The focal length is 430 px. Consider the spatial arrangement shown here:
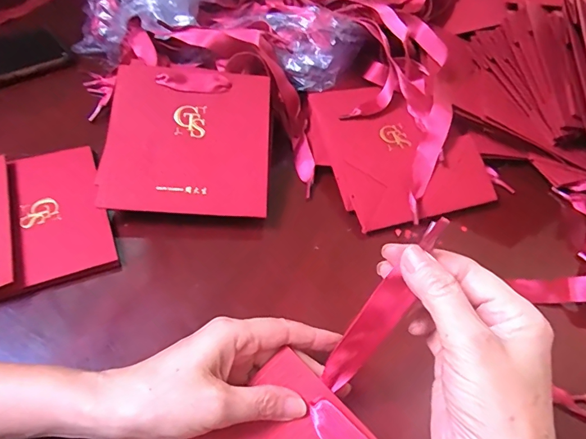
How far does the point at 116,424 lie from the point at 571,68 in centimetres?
50.4

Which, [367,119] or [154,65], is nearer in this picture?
[154,65]

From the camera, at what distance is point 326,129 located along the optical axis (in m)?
0.434

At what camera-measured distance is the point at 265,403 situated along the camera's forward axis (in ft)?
0.795

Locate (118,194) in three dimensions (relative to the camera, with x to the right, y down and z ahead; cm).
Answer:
(-14.8, -2.1, 35.5)

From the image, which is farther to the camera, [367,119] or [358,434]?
[367,119]

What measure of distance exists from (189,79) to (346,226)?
0.643ft

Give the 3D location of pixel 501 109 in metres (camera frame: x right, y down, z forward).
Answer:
(0.209, -0.111, 0.445)

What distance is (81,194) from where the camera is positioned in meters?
0.362

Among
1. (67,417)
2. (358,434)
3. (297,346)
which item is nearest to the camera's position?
(67,417)

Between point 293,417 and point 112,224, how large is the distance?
21.6cm

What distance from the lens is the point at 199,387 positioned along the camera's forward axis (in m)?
0.229

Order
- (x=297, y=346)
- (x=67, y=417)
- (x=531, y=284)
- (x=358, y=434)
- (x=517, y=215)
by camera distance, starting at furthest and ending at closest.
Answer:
(x=517, y=215)
(x=531, y=284)
(x=297, y=346)
(x=358, y=434)
(x=67, y=417)

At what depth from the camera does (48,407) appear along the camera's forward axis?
0.219 m

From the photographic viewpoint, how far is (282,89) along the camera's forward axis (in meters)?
0.413

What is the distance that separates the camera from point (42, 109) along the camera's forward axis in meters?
0.479

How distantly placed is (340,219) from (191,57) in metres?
0.236

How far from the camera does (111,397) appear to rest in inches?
8.79

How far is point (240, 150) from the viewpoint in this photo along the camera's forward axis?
38.3cm

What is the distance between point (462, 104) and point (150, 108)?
297mm

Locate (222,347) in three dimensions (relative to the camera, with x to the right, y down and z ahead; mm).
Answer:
(-40, 73, 243)

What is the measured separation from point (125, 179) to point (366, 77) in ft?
0.912

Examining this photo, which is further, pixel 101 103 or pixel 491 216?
pixel 491 216
